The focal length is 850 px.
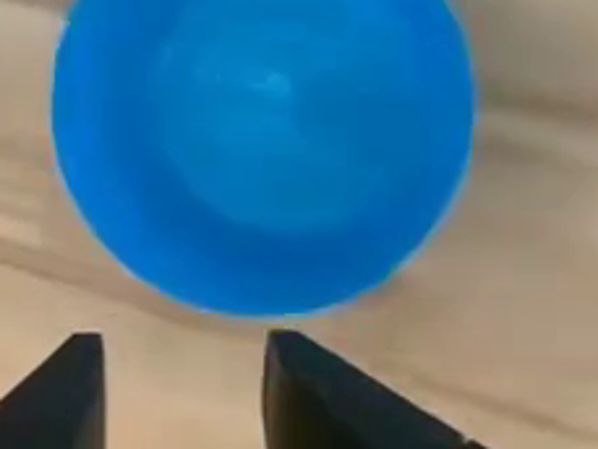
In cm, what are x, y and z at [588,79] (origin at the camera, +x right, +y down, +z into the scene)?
(8.2, -4.3, 27.5)

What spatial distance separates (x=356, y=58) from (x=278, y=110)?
0.098 feet

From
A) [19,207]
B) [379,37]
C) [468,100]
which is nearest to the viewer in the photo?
[468,100]

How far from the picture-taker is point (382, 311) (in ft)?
0.991

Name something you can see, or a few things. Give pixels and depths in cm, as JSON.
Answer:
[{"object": "blue bowl", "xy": [267, 103], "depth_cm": 28.9}]

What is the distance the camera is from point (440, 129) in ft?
0.891

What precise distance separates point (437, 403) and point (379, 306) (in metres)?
0.038

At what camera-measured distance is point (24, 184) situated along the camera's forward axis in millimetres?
316

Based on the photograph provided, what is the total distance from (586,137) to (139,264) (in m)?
0.139

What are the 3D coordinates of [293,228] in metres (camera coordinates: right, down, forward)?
(-0.003, 0.001, 0.295)

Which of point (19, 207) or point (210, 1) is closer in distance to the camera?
point (210, 1)

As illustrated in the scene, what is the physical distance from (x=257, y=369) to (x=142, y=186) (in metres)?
0.083

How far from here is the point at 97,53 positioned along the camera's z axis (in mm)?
261

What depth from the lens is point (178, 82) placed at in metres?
0.288

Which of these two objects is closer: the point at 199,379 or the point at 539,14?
the point at 539,14

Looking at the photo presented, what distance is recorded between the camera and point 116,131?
27.7 cm

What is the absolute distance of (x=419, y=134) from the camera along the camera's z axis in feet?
0.924

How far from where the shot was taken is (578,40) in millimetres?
274
